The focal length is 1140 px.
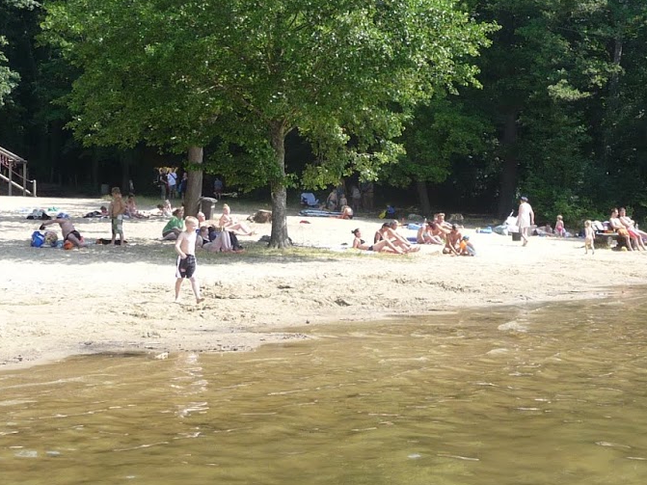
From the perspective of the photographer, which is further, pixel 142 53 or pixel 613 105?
pixel 613 105

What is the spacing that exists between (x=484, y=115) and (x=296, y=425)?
121 feet

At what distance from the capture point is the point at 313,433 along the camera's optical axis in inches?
391

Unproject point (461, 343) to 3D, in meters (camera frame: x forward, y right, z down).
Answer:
(15.55, 1.88, 1.37)

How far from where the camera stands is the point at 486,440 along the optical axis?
9639 millimetres

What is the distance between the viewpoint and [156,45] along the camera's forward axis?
25.7 metres

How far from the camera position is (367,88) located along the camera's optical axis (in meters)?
25.9

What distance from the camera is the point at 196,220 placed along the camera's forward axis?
19.6 meters

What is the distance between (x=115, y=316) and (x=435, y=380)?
21.0ft

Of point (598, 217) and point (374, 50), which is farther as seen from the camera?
point (598, 217)

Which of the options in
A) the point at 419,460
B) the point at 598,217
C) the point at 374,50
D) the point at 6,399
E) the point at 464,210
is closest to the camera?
the point at 419,460

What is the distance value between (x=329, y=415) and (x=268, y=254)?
1618 centimetres

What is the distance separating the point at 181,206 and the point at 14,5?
68.5ft

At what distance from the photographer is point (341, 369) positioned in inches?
522

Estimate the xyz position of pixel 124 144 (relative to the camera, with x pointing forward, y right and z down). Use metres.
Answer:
(30.43, -5.26, -2.63)

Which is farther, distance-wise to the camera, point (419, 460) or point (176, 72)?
point (176, 72)

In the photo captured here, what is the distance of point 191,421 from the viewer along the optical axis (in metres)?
10.5

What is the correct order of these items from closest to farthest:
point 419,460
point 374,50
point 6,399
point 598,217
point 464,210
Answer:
1. point 419,460
2. point 6,399
3. point 374,50
4. point 598,217
5. point 464,210

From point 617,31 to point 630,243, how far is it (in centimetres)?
1322

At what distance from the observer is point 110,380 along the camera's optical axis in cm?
1274

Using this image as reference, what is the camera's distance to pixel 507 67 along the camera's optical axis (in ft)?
148

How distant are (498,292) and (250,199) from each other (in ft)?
102

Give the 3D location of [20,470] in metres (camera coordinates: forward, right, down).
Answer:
(8.81, -2.25, 1.68)
